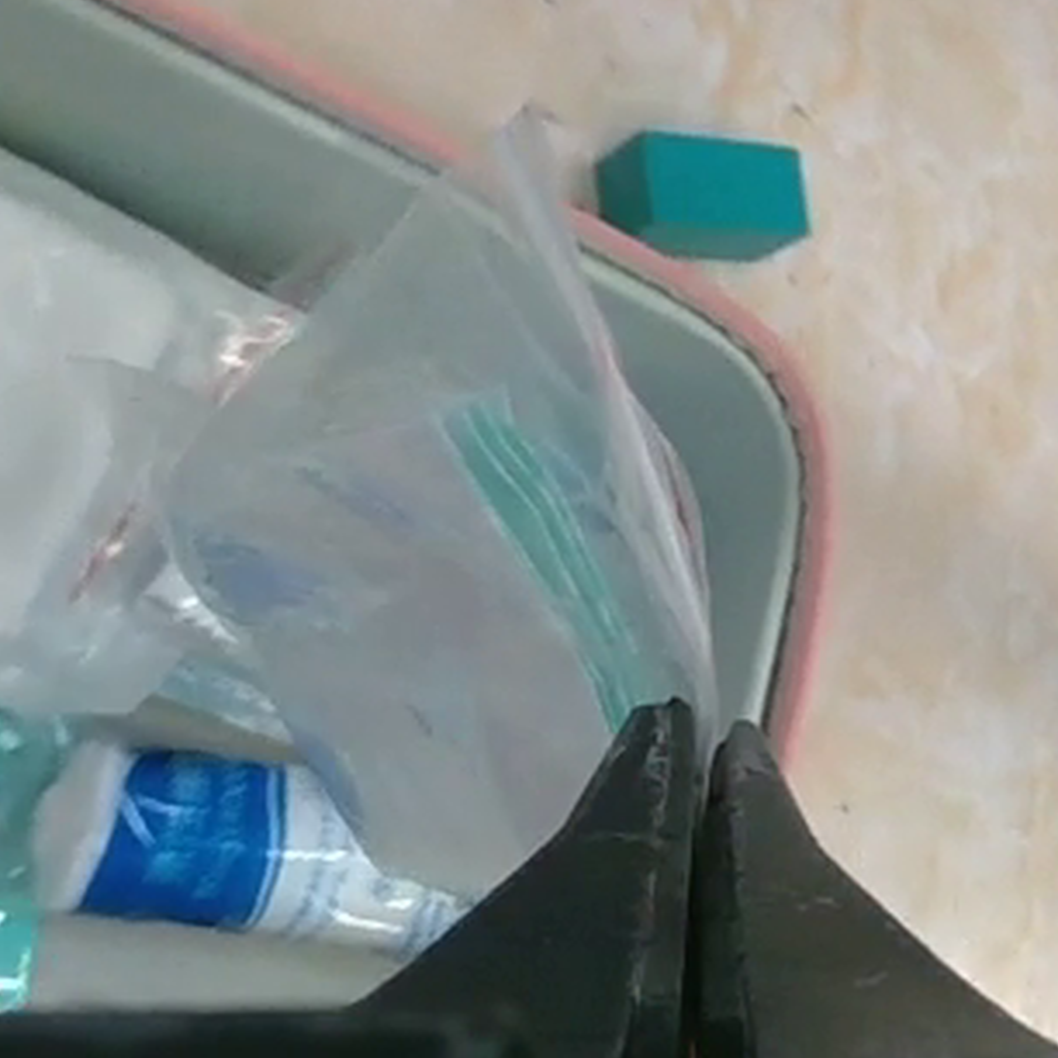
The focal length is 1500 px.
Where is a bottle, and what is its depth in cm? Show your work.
Location: (184, 834)
Opposite edges: (239, 928), (260, 767)
Size in the image = √((260 − 239)² + (928 − 767)²) = 162 px
True size ≈ 3.1 cm
Depth = focal length × true size / size in the image = 1500 × 3.1 / 162 = 28.7 cm
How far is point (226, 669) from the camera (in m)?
0.29
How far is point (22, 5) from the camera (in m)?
0.25
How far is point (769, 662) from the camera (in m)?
0.31
